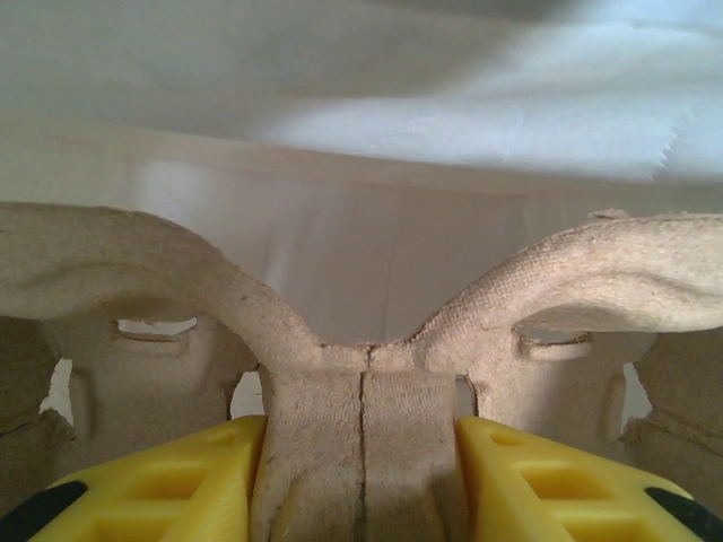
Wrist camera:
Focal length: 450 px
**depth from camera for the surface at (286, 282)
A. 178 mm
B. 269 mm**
B. 269 mm

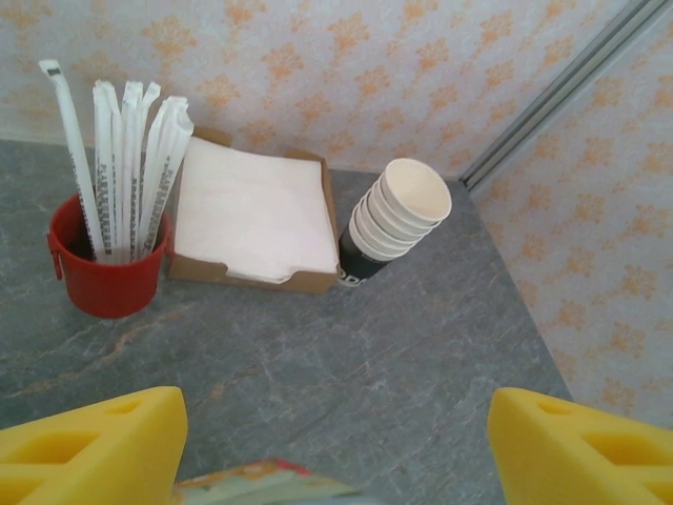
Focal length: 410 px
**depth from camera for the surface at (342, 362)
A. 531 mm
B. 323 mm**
A. 531 mm

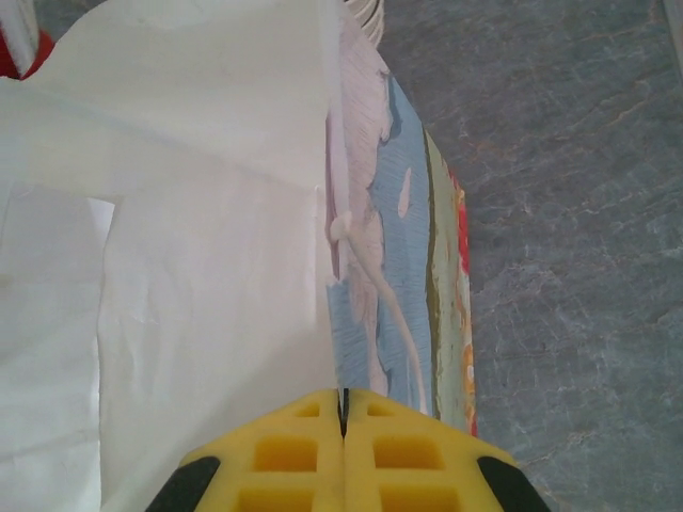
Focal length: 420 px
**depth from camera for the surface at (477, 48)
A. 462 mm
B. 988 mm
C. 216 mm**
A. 462 mm

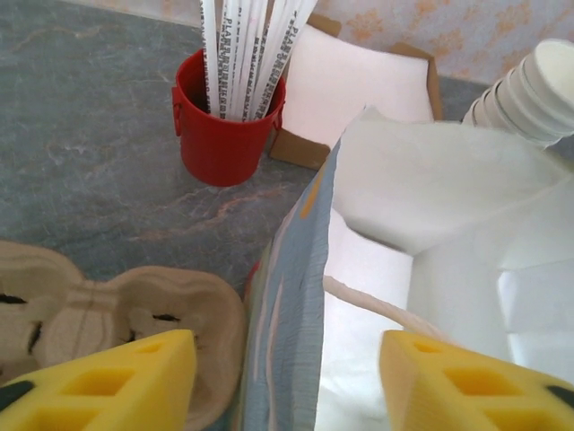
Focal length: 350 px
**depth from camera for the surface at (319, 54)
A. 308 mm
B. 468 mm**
B. 468 mm

